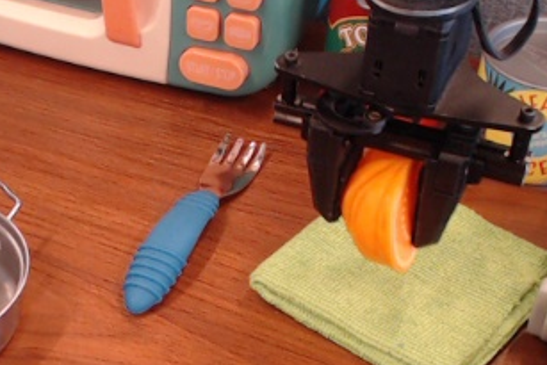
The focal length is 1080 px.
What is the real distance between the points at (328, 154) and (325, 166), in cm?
0.7
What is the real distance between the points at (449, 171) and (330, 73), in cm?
6.0
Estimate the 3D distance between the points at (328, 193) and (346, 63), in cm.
5.4
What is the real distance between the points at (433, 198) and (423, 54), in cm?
6.1
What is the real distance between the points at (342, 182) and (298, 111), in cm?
3.8
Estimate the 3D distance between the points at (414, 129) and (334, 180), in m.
0.038
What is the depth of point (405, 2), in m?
0.371
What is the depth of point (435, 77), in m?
0.394
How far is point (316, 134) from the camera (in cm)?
43.2
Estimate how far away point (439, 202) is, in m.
0.425
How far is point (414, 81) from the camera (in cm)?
39.8
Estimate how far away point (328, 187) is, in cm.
44.8
